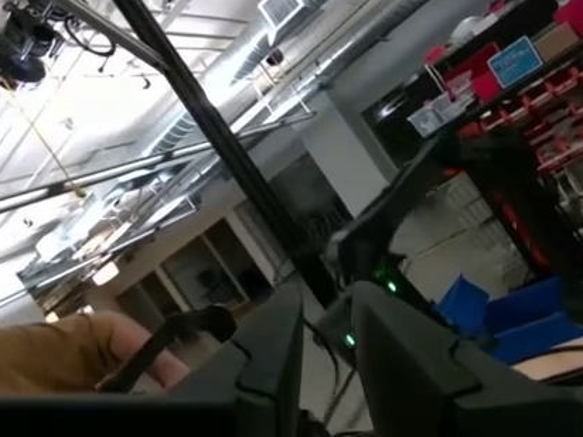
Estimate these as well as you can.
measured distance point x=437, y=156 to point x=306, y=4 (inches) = 144.4
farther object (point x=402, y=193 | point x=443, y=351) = point x=402, y=193
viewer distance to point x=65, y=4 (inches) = 26.0
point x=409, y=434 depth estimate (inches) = 2.8
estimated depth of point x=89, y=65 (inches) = 128.7
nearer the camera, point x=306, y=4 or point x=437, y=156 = point x=437, y=156
